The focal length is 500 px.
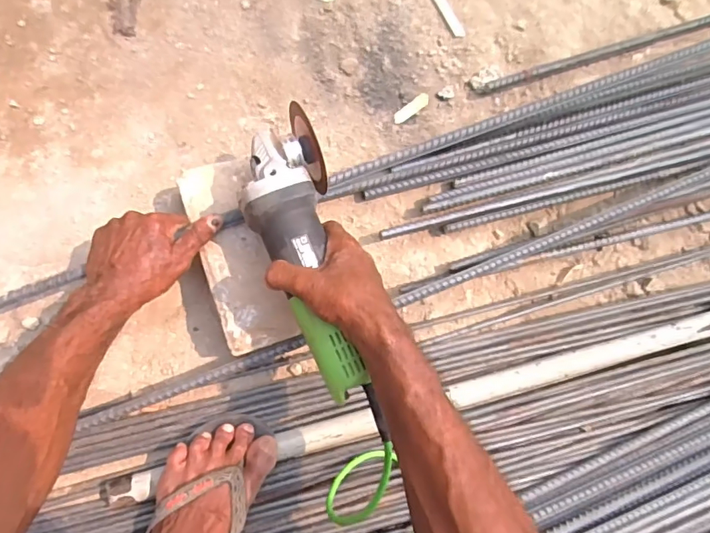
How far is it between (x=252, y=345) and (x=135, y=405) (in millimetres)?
143

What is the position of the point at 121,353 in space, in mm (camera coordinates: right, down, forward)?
(-274, 102, 573)

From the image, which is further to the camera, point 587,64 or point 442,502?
point 587,64

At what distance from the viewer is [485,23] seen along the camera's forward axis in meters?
0.67

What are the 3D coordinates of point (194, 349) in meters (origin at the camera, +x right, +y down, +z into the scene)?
(-0.196, 0.101, 0.600)

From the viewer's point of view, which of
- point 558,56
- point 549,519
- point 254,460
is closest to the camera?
point 254,460

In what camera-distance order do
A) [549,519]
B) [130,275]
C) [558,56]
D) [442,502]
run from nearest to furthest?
[442,502] → [130,275] → [549,519] → [558,56]

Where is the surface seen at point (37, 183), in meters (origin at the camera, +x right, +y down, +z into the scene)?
(-0.383, -0.100, 0.586)

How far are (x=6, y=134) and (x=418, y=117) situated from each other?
0.52m

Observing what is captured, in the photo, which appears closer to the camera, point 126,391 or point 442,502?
point 442,502

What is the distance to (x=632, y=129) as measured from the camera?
69.0 centimetres

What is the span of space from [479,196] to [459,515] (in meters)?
0.43

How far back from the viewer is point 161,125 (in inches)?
24.22

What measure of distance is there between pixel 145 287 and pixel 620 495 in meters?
0.61

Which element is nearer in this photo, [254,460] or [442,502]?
[442,502]

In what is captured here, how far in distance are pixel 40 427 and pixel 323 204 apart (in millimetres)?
408

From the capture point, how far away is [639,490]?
628 mm

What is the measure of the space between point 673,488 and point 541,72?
1.838ft

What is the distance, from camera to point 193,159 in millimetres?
618

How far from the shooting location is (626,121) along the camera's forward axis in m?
0.69

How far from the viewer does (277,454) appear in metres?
0.57

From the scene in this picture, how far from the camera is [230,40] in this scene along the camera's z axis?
635 mm

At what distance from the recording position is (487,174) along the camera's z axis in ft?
2.17
